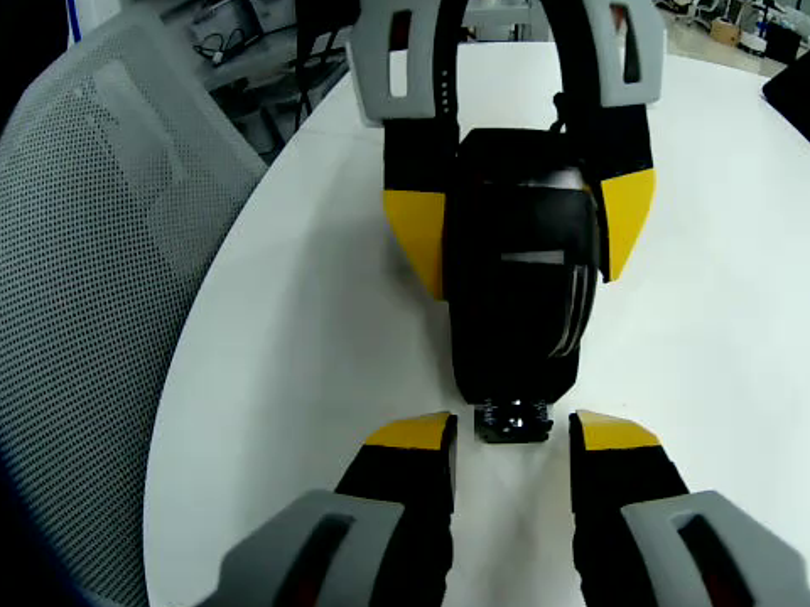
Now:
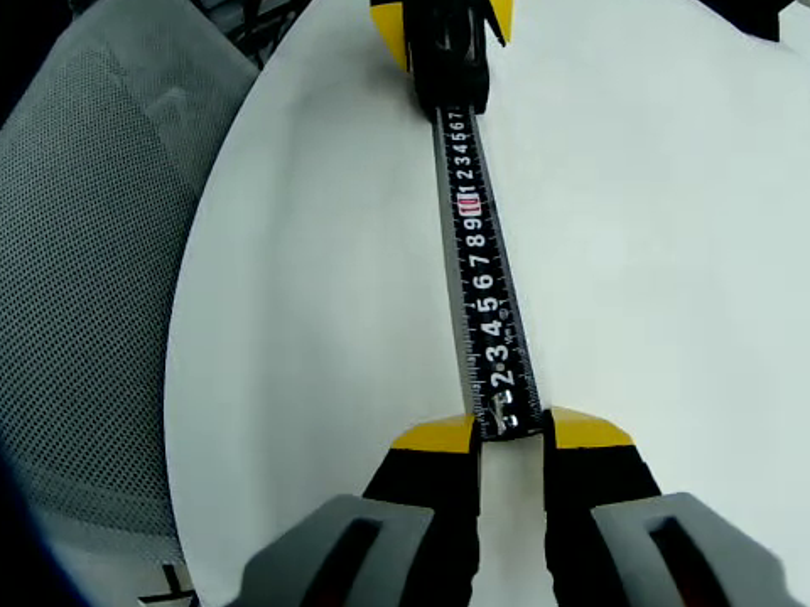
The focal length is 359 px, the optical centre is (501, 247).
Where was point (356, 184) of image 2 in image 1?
hidden
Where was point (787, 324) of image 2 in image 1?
out of view
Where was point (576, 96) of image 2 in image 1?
[687, 365]
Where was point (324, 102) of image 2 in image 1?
[321, 279]
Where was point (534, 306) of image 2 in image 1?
out of view
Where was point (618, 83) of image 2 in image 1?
[741, 331]
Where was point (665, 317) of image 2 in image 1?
out of view
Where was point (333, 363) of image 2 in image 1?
out of view
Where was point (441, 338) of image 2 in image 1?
out of view
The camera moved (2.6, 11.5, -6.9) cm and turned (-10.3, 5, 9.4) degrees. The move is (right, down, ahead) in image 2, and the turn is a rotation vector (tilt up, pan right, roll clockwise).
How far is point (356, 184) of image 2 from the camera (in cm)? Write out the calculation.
Match in image 1: hidden, so can't triangulate
Estimated depth ≈ 18.9 cm
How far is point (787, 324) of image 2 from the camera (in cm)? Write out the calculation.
Match in image 1: out of view, so can't triangulate
Estimated depth ≈ 13.7 cm
